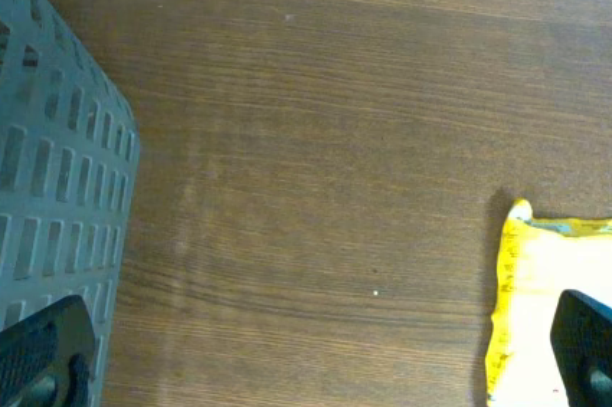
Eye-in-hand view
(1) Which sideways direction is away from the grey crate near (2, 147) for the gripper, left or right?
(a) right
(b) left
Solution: a
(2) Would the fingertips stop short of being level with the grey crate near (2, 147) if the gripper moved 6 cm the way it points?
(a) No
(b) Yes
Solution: b
